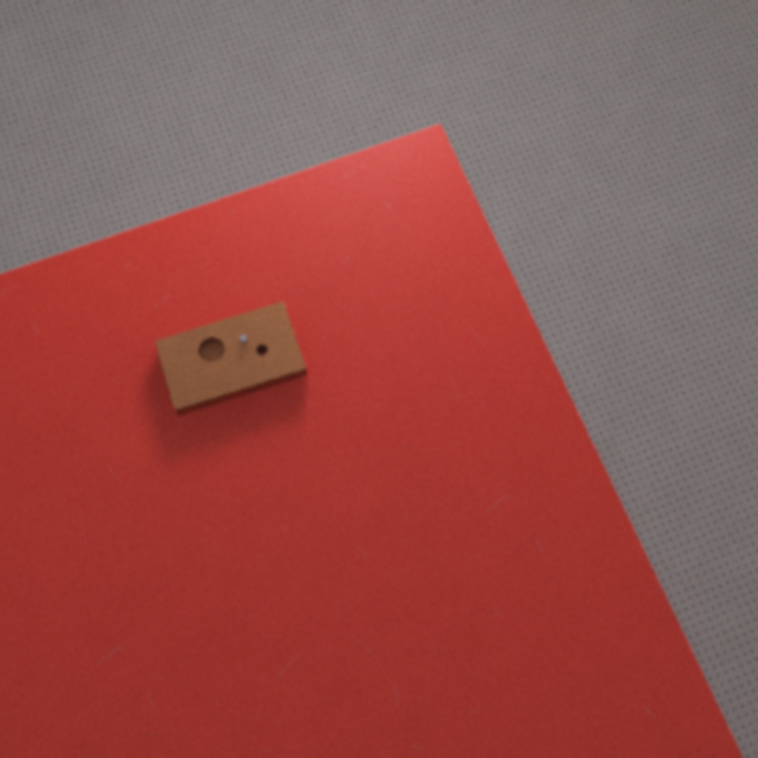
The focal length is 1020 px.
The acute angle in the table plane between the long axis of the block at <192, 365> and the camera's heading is 69°.
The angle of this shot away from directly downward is 19°.
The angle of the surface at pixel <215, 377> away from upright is 90°.
